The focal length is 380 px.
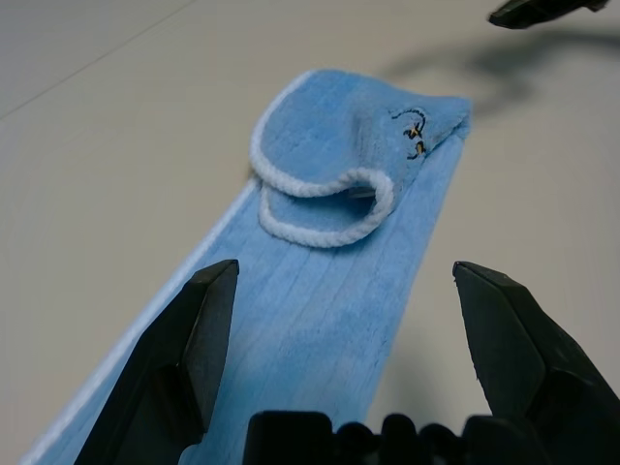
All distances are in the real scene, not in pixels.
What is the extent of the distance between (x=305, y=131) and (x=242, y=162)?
0.192 feet

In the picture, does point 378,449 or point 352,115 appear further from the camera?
point 352,115

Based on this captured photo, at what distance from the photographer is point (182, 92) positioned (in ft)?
1.179

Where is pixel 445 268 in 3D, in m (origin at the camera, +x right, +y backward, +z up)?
(0.073, -0.206, -0.019)

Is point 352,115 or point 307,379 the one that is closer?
point 307,379

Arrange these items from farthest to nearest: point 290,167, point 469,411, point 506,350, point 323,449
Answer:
point 290,167 → point 469,411 → point 506,350 → point 323,449

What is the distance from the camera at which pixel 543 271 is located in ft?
0.654

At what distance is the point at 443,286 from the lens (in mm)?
199

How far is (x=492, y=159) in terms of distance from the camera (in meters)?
0.259

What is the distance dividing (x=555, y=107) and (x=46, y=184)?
39.4 cm

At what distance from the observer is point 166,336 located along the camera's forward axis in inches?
3.24

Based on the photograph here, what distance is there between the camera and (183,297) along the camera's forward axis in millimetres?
96

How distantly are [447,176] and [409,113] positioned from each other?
4.8cm

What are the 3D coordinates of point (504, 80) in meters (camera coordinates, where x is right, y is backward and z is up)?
(0.163, -0.320, 0.130)

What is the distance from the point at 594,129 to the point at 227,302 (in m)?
0.290

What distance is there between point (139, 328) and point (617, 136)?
33.1 cm

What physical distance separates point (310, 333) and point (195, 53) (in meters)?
0.359

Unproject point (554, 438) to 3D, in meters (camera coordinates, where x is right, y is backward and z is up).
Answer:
(0.048, -0.074, -0.040)

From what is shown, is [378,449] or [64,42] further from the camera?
[64,42]

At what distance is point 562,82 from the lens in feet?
1.015

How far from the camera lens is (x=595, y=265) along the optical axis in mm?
198

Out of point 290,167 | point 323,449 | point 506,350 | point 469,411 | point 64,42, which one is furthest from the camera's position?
point 64,42

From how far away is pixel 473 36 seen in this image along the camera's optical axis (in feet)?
1.236
